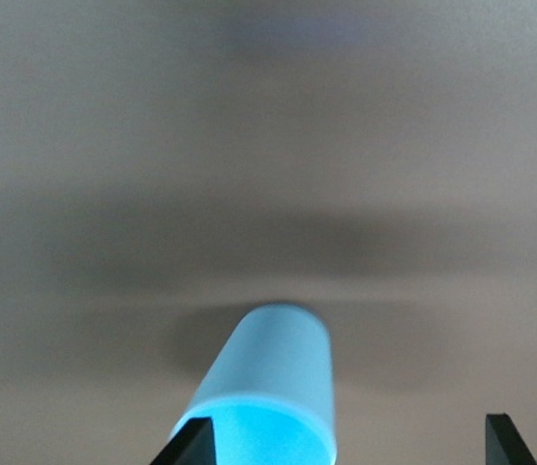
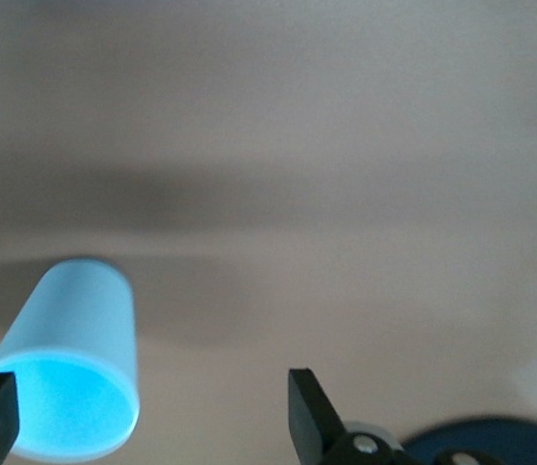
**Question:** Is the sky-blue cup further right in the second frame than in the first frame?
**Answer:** no

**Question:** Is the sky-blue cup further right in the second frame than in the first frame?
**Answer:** no

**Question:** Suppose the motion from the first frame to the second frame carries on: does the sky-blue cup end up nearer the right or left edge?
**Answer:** left

